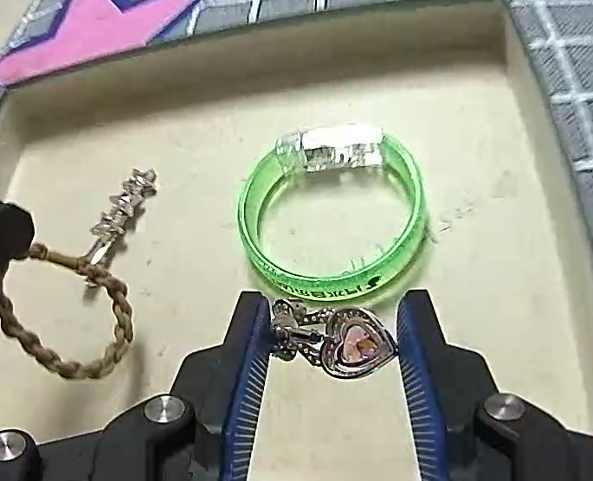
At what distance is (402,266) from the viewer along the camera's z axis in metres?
0.198

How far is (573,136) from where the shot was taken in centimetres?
21.3

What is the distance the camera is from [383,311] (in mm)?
196

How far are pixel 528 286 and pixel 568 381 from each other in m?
0.040

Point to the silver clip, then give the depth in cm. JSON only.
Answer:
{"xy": [125, 213], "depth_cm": 24.7}

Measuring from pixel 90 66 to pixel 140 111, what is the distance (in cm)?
3.9

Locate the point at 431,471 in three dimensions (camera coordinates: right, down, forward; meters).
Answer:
(0.020, 0.036, 0.075)

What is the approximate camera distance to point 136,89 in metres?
0.278

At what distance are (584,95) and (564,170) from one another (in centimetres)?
7.3

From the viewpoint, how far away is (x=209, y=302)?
21.6cm

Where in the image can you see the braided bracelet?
[68, 312]

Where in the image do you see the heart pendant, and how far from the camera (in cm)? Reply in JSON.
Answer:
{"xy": [345, 338], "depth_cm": 12.9}

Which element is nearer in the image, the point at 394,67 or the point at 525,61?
the point at 525,61

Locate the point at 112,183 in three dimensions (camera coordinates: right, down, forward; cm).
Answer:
(-9.6, -2.8, 26.3)

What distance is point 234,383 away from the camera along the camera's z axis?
3.46 inches

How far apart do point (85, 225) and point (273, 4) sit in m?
0.179

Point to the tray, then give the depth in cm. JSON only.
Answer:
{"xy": [527, 70], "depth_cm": 20.3}

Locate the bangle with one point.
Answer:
(332, 217)

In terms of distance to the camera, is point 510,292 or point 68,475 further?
point 510,292

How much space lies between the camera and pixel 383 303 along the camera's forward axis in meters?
0.197

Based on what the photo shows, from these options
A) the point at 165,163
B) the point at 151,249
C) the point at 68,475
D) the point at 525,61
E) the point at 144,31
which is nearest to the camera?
the point at 68,475

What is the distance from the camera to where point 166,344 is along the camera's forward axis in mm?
212
